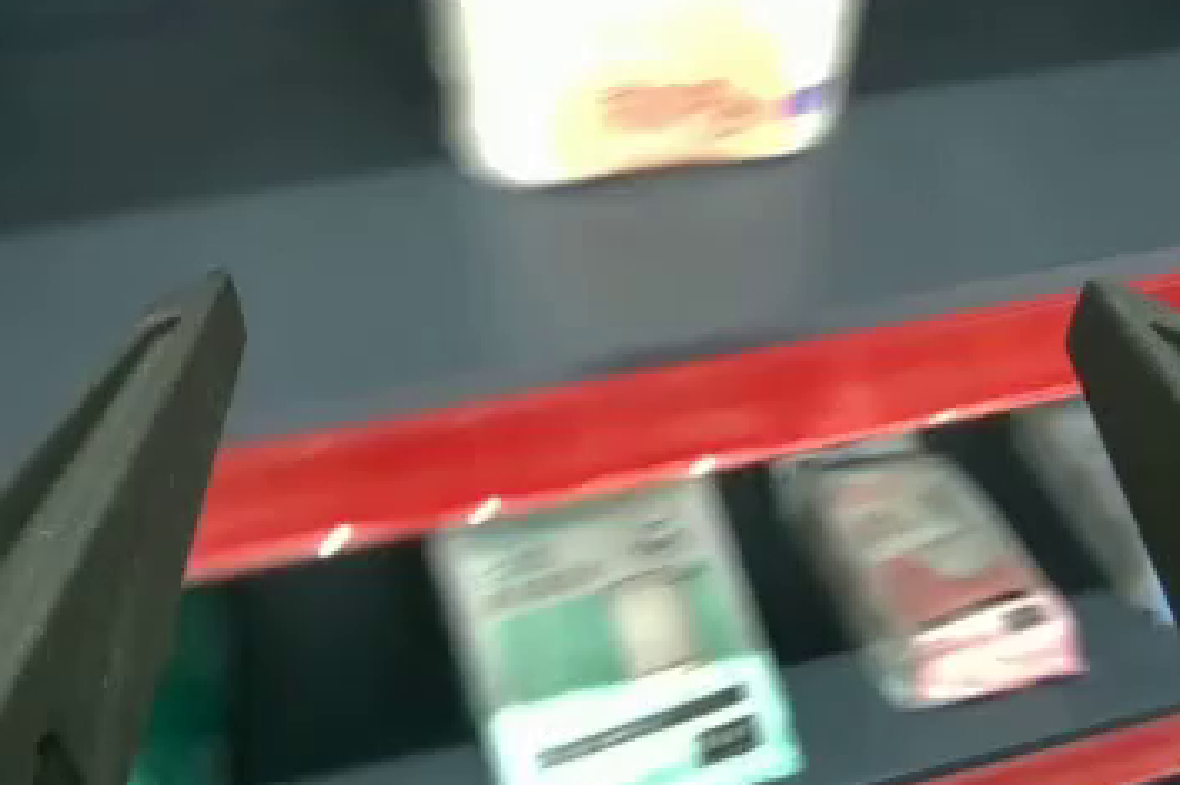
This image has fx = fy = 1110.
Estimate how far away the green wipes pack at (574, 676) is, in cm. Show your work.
Actual size ≈ 17.7 cm
Edges: (477, 705), (756, 624)
Size in the image = √((756 − 477)² + (705 − 624)²) = 291 px
Depth = focal length × actual size / size in the image = 1110 × 17.7 / 291 = 67.5 cm
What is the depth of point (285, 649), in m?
0.752
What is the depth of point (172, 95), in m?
0.515
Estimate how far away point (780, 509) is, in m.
0.830
